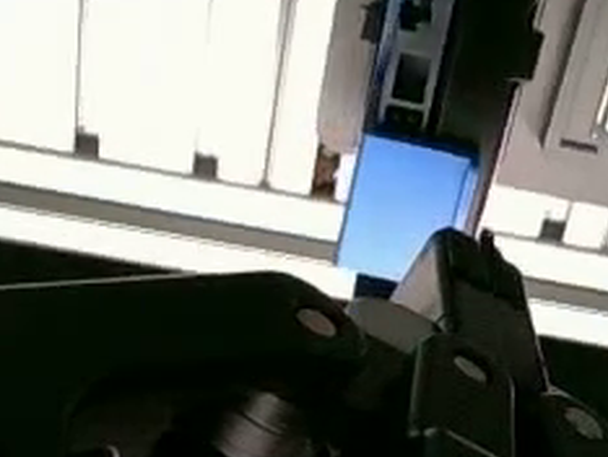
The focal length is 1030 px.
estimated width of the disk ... 0.020 metres
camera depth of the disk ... 0.179 metres
